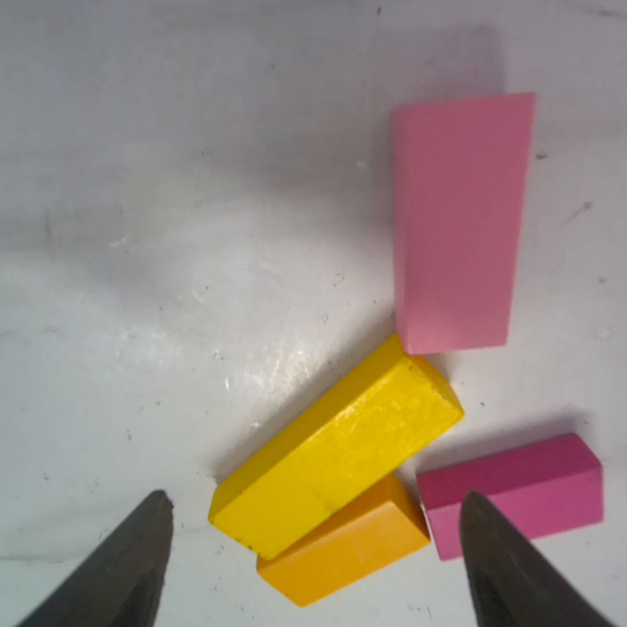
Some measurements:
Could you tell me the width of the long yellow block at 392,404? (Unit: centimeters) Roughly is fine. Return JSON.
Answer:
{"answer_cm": 3}
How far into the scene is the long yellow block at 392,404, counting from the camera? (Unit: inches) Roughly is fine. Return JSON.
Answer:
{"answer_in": 4}
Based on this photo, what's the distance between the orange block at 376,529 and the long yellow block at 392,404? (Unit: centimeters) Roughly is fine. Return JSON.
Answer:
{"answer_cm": 5}
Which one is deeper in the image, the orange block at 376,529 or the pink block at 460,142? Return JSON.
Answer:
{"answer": "orange block"}
